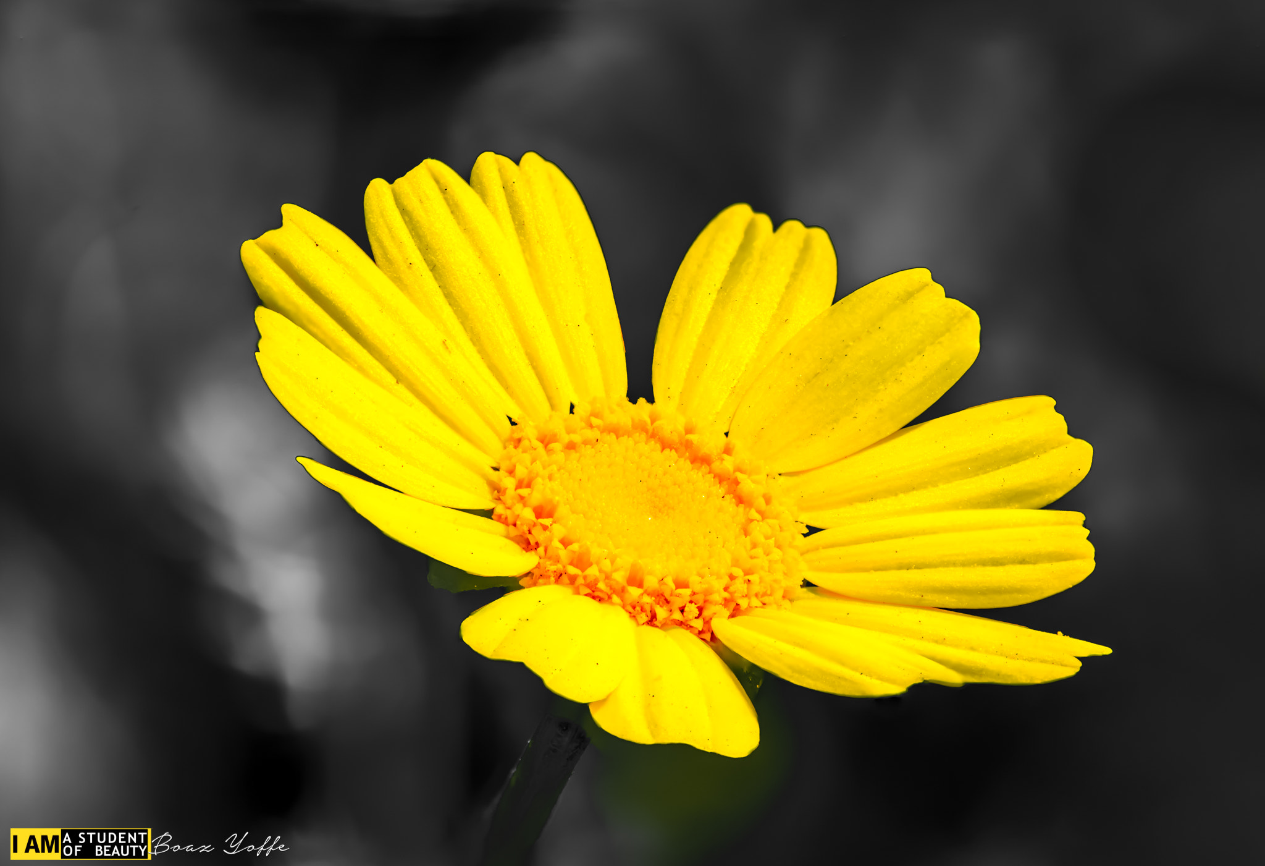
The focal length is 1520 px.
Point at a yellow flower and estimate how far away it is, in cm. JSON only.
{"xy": [678, 463], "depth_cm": 7.3}
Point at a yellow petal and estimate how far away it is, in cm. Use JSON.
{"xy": [949, 467], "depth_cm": 7.1}
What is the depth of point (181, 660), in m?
0.074
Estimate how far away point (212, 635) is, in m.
0.077
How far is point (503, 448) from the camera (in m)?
0.071
